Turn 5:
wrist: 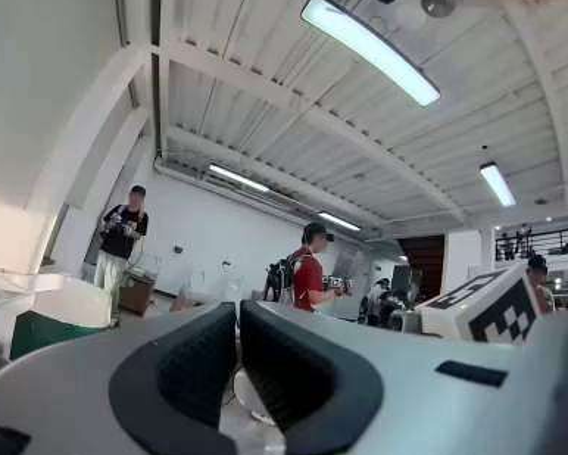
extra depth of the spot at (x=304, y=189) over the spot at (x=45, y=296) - 2.76 m.
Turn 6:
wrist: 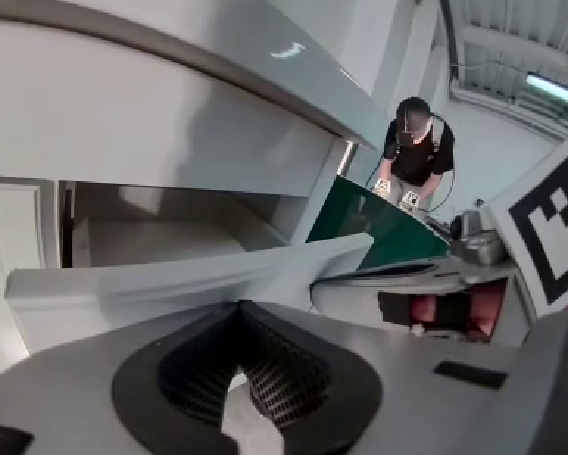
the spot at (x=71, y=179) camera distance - 0.09 m.
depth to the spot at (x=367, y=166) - 1.91 m.
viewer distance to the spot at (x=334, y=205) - 0.47 m.
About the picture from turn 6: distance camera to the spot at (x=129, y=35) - 0.07 m.
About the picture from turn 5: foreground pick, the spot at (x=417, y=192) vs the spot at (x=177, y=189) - The spot at (x=417, y=192).
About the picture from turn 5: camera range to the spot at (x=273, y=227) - 4.58 m.
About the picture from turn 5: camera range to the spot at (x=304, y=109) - 1.88 m.
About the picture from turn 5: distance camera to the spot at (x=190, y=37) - 1.35 m.
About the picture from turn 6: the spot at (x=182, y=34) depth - 0.07 m.
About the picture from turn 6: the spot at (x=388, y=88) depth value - 1.60 m.
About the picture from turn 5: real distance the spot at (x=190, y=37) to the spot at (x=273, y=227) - 3.64 m.
